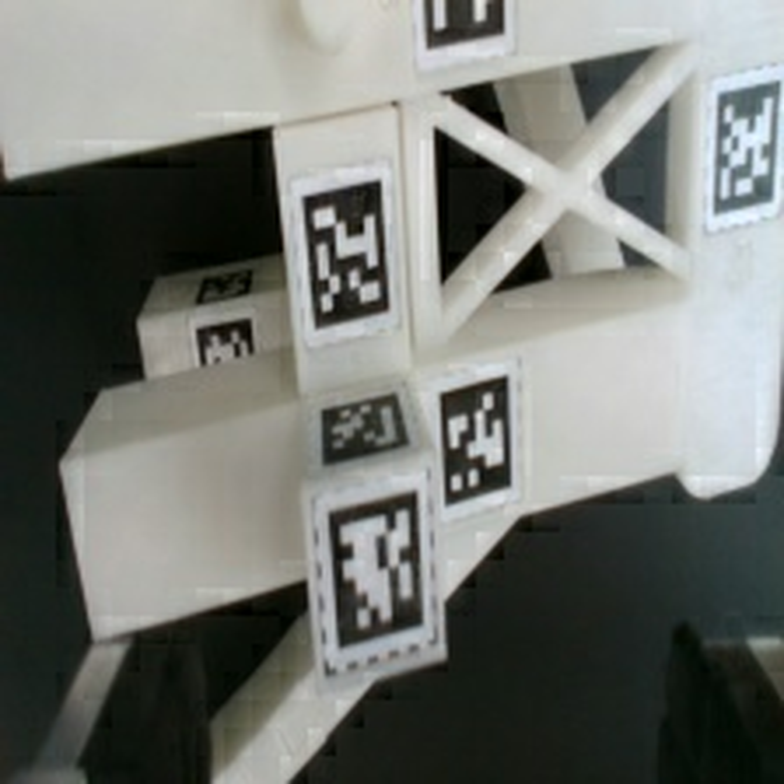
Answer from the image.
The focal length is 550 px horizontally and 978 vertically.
Prompt: hey, in this photo is the square black-and-white tag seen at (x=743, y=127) on the left or right side of the block seen at (x=376, y=600)?
Response: right

Prompt: To put the block seen at (x=376, y=600) at the square black-and-white tag, which way in the frame must it move? Answer with up or down.
Response: up

Prompt: Would the robot find the block seen at (x=376, y=600) too wide for its fingers, which open to 0.01 m? Answer yes or no.
Response: yes

